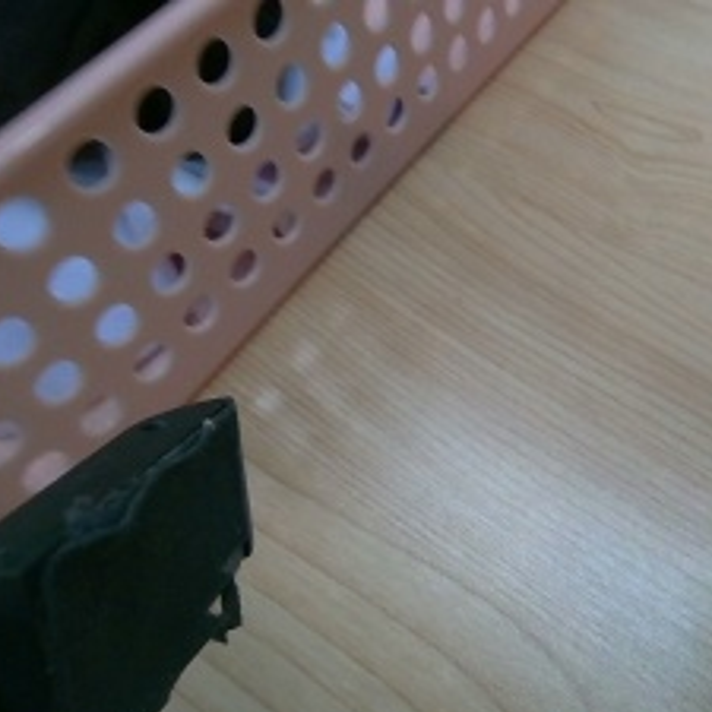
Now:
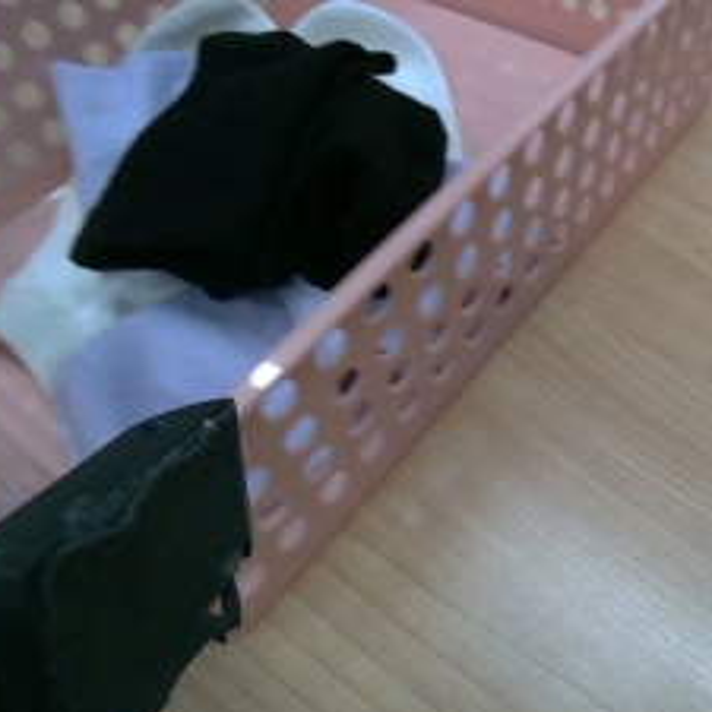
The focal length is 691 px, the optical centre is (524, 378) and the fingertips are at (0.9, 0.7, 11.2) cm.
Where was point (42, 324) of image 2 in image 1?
out of view
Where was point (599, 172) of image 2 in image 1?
[471, 7]
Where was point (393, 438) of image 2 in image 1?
[237, 313]
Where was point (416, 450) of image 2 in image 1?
[267, 329]
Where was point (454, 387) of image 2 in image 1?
[311, 258]
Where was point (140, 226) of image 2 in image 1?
out of view
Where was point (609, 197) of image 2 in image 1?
[489, 44]
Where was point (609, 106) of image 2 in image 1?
out of view
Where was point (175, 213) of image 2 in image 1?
out of view
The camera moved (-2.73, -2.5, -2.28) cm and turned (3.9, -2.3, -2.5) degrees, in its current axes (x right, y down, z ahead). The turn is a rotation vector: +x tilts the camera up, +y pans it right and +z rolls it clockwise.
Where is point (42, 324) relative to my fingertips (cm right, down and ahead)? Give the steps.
Same point in image 1: out of view, so can't triangulate
Depth ~ 23.0 cm
Right of the camera ~ -16.2 cm
Down from the camera ~ -1.8 cm
From the fingertips = (right, down, depth) - fingertips = (-16.2, -1.8, 23.0) - (0.9, 0.7, 11.2) = (-17.1, -2.5, 11.8) cm
If I closed now, would that point be between the fingertips? no
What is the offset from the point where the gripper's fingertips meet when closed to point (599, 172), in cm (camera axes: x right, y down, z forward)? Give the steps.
Same point in image 1: (471, 7)
Lens distortion: small
Without the rotation = (471, 7) rotated by (-3.9, 2.3, 2.5) degrees = (515, 65)
Parallax in y = 65 - 172 = -107 px
Pixels from centre = 65 - 378 = -313 px
Depth = (focal length * move down - pixels from centre * move ahead) / parallax = (691 * (-2.5) - (-313) * (-2.28)) / (-107) = (-1727.5 - 713.64) / (-107) = -2441.14 / (-107) = 22.8 cm
Right of the camera = (x - centre x) * depth / focal length = (599 - 524) * 22.8 / 691 = 2.5 cm
Down from the camera = (y - centre y) * depth / focal length = (172 - 378) * 22.8 / 691 = -6.8 cm
From the fingertips = (right, down, depth) - fingertips = (2.5, -6.8, 22.8) - (0.9, 0.7, 11.2) = (1.6, -7.5, 11.6) cm
If I closed now, would that point be between the fingertips? no
